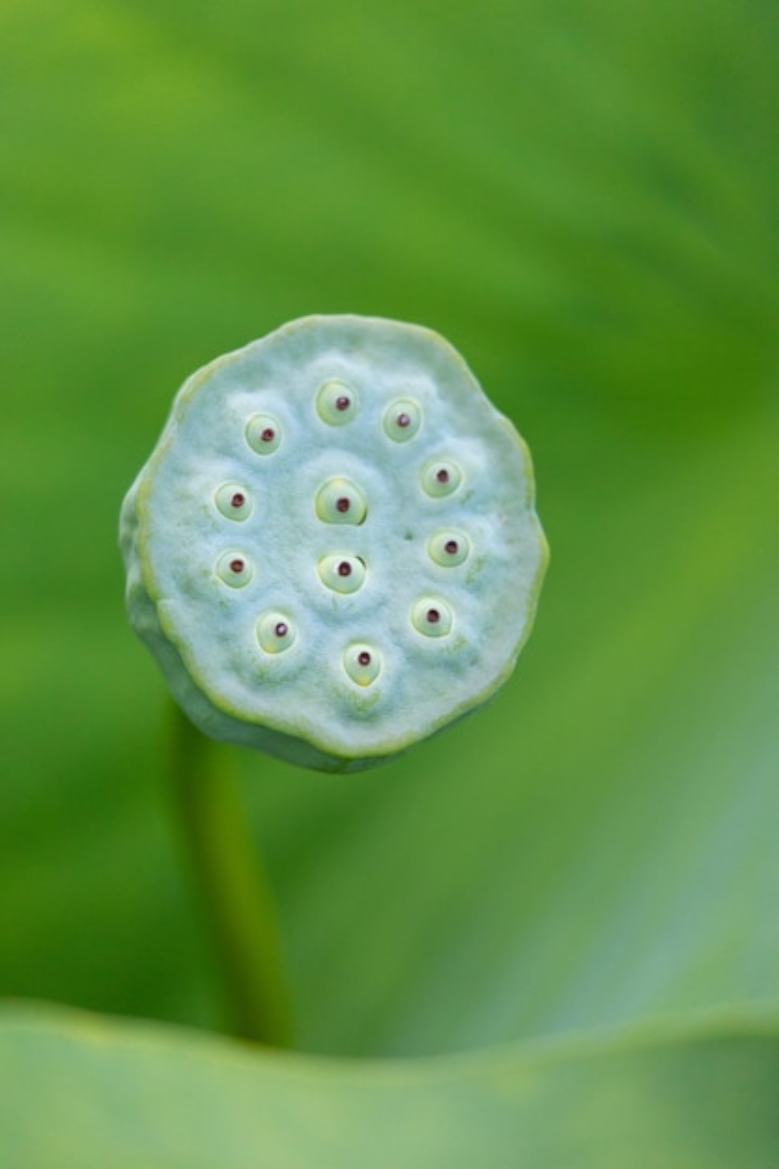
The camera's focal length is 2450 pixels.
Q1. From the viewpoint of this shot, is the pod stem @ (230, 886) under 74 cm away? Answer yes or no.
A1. Yes

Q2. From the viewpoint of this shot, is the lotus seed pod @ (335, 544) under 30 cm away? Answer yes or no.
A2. No

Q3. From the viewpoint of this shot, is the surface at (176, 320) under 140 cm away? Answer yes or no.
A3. Yes

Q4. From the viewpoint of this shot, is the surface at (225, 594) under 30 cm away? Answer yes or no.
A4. No

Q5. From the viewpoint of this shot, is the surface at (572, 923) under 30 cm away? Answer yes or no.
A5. No

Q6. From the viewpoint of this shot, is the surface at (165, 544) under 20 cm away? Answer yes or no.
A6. No

